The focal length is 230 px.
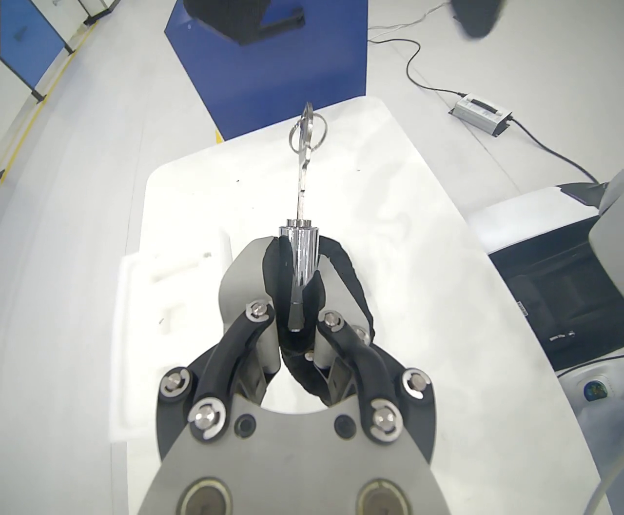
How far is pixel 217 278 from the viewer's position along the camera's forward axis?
0.374 meters

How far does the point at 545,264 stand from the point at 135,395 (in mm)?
970

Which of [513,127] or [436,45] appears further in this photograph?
[436,45]

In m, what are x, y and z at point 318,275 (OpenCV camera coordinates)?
(0.009, 0.006, 0.107)

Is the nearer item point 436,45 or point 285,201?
point 285,201

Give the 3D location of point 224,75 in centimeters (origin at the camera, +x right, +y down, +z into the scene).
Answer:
(-16.6, -42.0, 50.6)

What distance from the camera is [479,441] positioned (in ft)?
0.831

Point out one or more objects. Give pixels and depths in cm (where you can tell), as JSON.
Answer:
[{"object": "key", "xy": [303, 161]}, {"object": "lock", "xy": [302, 248], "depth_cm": 10.5}]

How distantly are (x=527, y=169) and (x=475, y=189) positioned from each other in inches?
11.35

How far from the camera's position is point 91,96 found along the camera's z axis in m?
2.306

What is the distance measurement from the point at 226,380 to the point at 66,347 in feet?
5.368

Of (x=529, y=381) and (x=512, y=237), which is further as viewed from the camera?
(x=512, y=237)

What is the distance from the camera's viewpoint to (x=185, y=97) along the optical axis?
1848 mm

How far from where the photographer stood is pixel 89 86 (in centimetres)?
244.4

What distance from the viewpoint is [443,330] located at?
0.311 meters

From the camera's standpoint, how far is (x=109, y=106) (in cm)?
208.5

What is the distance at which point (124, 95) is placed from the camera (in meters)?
2.107

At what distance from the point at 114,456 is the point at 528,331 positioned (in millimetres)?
1399
